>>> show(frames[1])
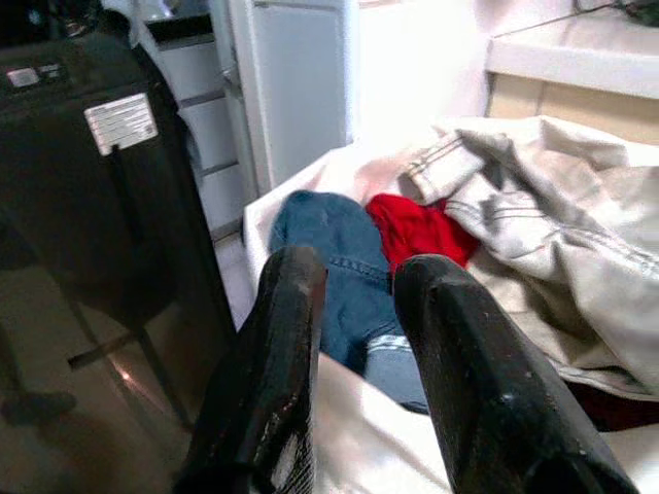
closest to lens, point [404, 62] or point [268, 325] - Point [268, 325].
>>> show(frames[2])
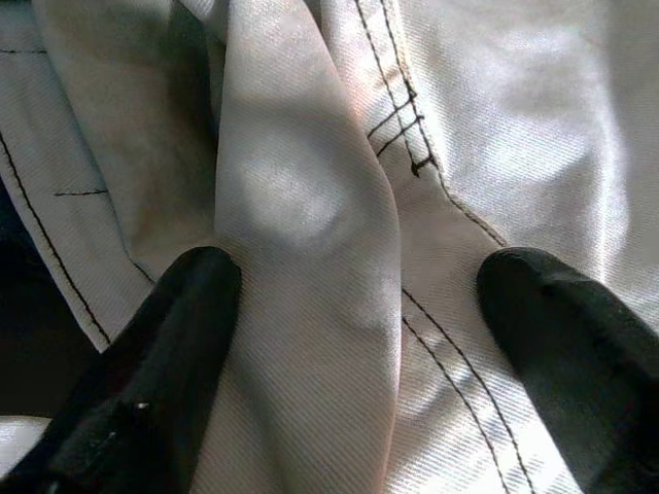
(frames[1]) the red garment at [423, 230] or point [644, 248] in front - Point [644, 248].
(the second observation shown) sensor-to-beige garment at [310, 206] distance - 0.099 m.
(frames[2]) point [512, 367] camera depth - 0.090 m.
